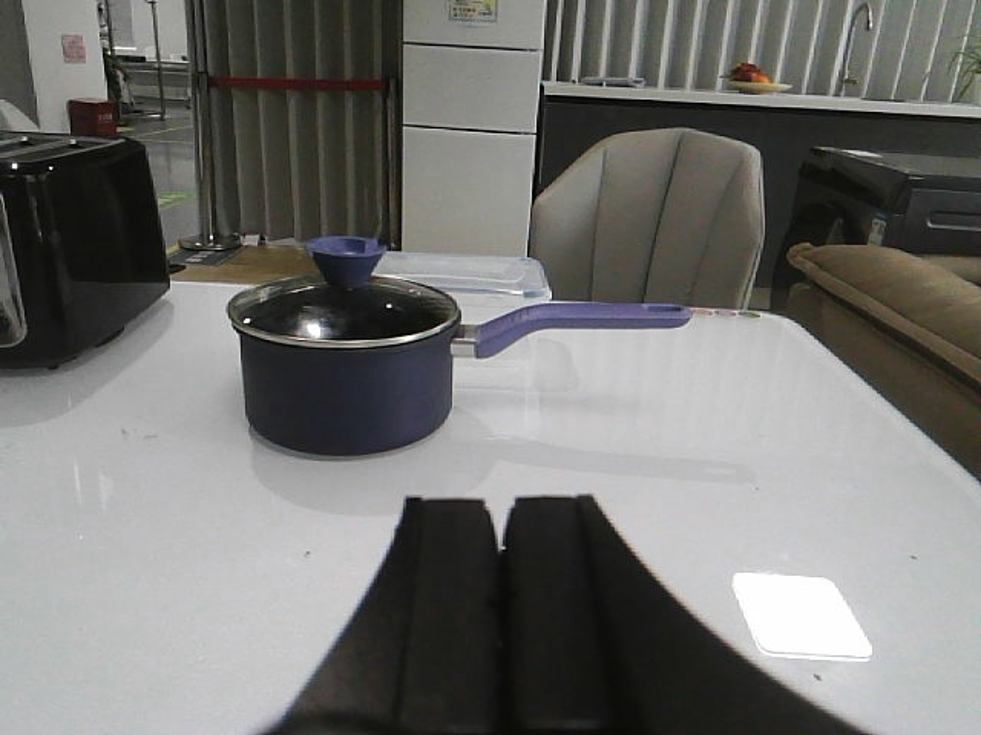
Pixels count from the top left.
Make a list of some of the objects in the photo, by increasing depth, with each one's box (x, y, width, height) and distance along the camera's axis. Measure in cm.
dark blue saucepan: [227, 237, 464, 218]; 50.6 cm
black toaster: [0, 132, 170, 236]; 66.9 cm
clear plastic container: [374, 251, 178, 51]; 74.3 cm
brown cushion: [788, 243, 193, 143]; 133.2 cm
beige chair: [529, 129, 234, 179]; 168.5 cm

